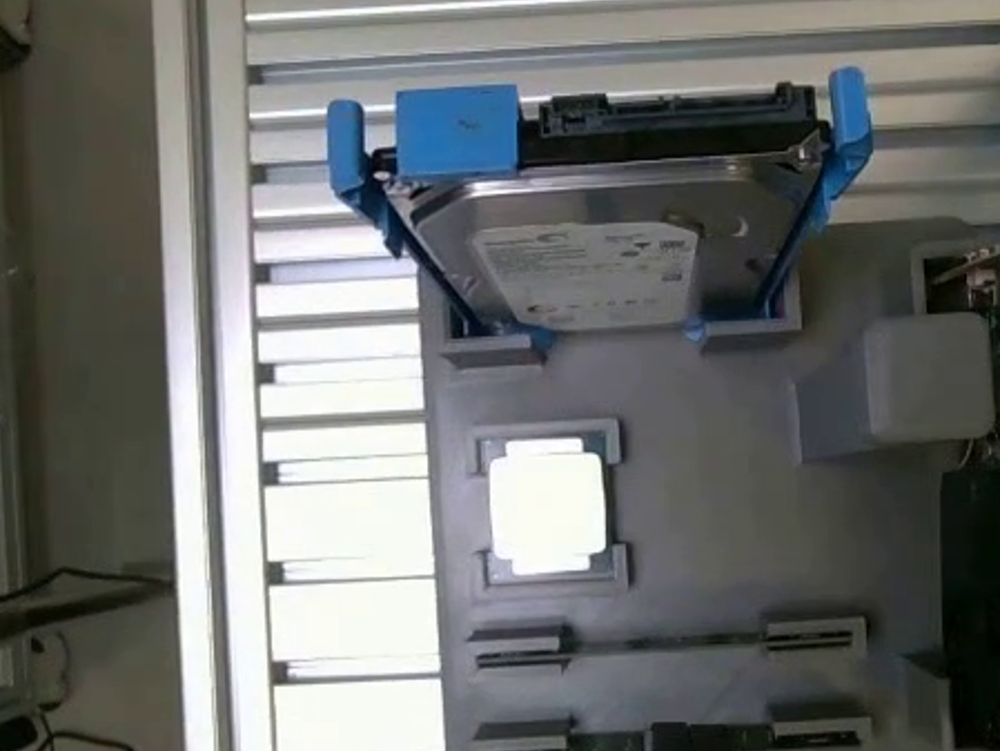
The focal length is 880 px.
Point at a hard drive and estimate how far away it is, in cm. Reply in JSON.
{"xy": [602, 215], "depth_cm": 21.3}
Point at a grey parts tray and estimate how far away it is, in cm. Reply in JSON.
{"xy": [724, 540], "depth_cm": 33.6}
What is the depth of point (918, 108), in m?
0.346
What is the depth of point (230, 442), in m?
0.351
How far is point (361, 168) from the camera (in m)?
0.184
